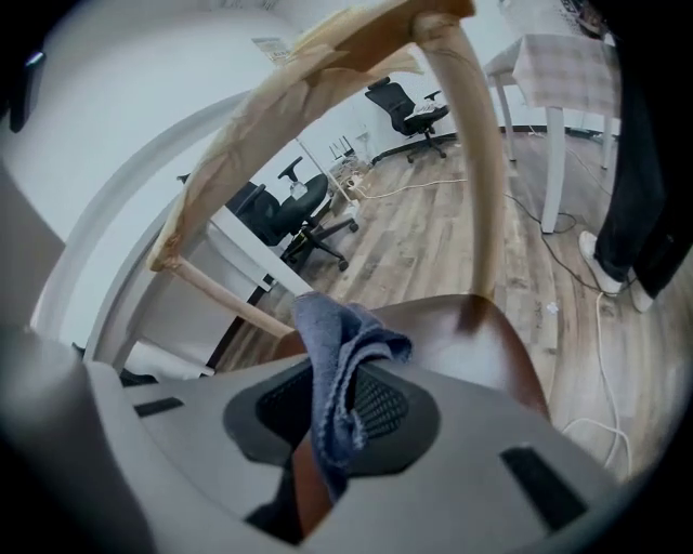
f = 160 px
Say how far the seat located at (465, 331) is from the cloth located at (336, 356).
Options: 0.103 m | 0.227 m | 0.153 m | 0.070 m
0.153 m

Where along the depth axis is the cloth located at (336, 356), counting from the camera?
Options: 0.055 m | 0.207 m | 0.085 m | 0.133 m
0.085 m

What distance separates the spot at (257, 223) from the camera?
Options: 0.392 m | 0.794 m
0.794 m

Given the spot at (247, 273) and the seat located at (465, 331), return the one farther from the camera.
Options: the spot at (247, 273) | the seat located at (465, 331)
the spot at (247, 273)

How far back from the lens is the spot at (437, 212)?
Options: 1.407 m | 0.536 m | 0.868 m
0.868 m

